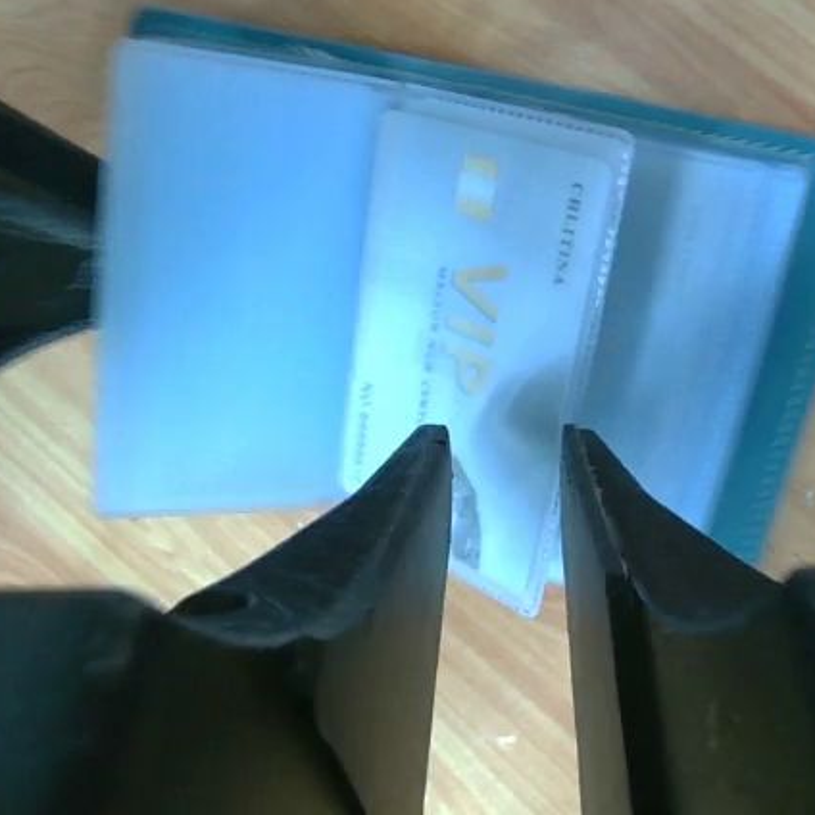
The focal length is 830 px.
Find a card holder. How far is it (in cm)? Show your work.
Position in the image: (260, 114)
Edges: (102, 259), (806, 403)
Apparent size = √((806 − 102)² + (403 − 259)²) = 719 px
Real size ≈ 13.9 cm
Distance from the camera = focal length × real size / apparent size = 830 × 13.9 / 719 = 16.0 cm
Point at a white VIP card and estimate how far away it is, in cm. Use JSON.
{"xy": [493, 214], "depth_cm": 14.9}
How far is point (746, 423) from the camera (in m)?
0.167
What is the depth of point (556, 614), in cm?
19.7
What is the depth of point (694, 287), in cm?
15.6
